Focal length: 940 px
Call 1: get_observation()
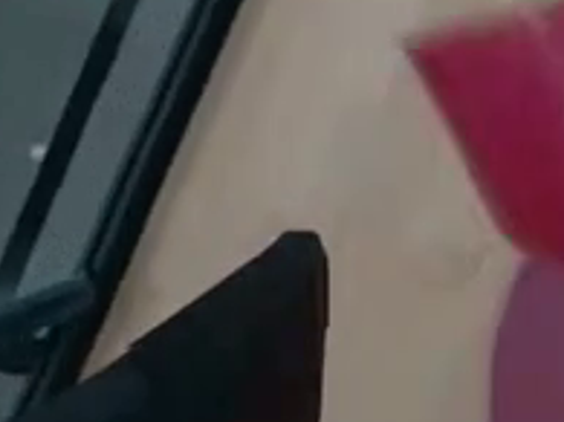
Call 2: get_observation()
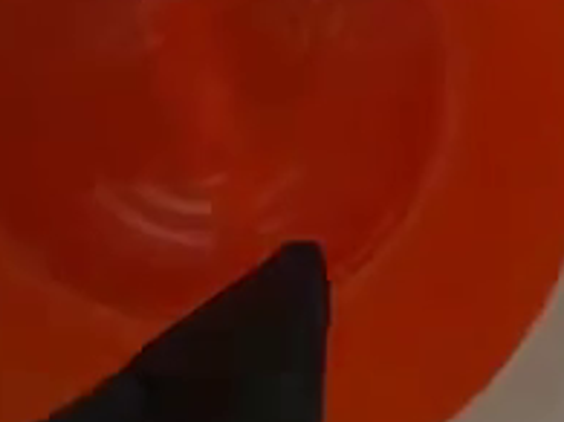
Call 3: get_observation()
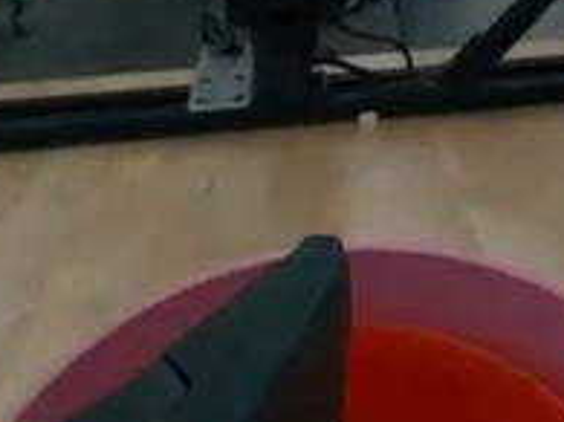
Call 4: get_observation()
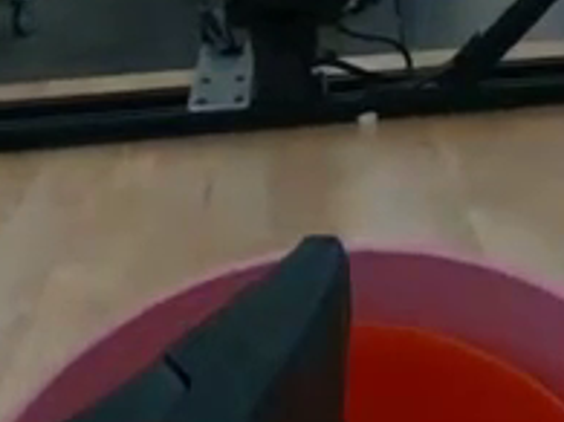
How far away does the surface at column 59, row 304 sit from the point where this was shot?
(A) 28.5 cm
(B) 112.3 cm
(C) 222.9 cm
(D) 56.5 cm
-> (D) 56.5 cm
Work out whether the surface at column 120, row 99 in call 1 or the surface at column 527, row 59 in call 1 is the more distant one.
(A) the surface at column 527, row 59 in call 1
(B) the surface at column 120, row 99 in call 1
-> (B) the surface at column 120, row 99 in call 1
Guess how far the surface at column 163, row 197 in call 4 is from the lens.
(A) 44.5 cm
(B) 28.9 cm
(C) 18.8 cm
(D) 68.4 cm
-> (D) 68.4 cm
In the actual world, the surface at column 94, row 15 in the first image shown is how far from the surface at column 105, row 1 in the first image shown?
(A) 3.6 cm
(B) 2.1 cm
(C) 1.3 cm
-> (A) 3.6 cm
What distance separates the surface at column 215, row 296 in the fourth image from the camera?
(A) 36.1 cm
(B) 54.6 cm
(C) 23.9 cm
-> (C) 23.9 cm
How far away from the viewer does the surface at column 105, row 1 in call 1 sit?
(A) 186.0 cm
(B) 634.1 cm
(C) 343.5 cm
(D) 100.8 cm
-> (A) 186.0 cm
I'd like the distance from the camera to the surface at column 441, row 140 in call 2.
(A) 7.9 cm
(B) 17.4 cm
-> (B) 17.4 cm
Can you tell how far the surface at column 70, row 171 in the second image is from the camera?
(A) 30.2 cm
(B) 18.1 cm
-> (B) 18.1 cm
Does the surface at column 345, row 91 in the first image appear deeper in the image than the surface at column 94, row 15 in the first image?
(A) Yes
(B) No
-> (B) No
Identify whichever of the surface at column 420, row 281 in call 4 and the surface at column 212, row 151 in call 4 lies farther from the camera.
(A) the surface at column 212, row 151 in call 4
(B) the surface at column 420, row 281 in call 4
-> (A) the surface at column 212, row 151 in call 4
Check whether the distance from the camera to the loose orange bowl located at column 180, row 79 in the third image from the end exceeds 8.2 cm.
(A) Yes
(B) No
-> (A) Yes
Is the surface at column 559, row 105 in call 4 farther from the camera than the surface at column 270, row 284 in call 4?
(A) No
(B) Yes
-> (B) Yes
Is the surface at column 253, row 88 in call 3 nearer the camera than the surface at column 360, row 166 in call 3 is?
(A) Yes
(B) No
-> (B) No
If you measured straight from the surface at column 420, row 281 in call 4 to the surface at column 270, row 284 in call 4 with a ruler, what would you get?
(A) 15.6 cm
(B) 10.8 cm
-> (A) 15.6 cm
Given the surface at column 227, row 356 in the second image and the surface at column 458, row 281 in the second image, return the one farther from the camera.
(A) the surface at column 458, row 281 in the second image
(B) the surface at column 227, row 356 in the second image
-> (A) the surface at column 458, row 281 in the second image
